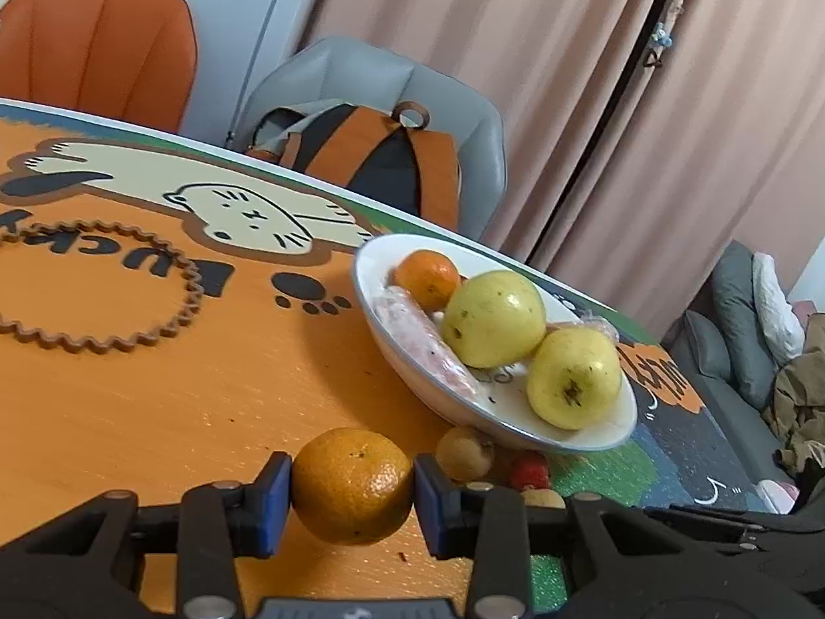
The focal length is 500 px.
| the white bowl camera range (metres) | 0.278 |
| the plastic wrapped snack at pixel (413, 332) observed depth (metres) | 0.258 |
